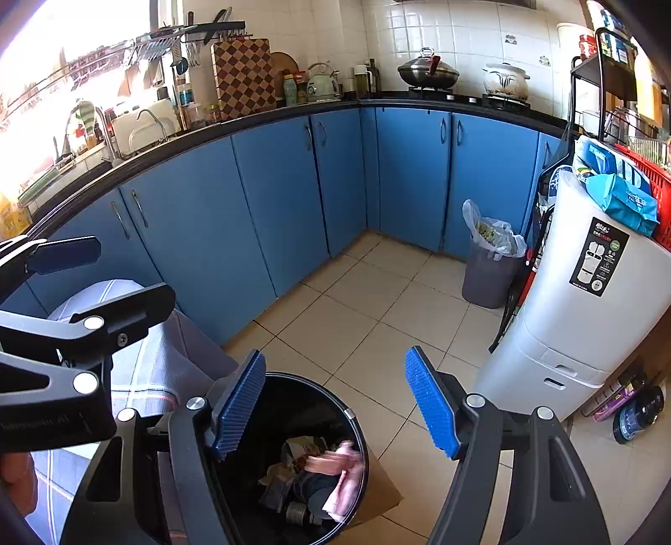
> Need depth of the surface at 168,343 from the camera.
24.8 cm
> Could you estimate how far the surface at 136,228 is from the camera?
53.3 cm
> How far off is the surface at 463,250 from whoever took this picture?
115.9 cm
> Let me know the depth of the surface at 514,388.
52.7 cm
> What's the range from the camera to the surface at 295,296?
116.3 cm
